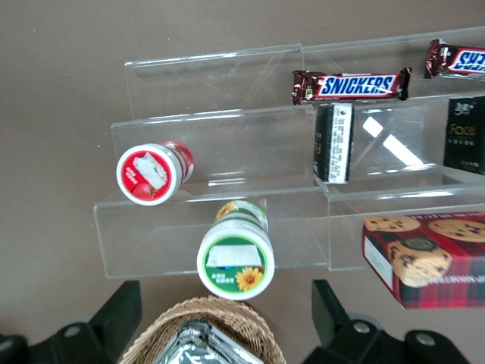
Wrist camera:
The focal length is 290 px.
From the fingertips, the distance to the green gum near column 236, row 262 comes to 49 mm.
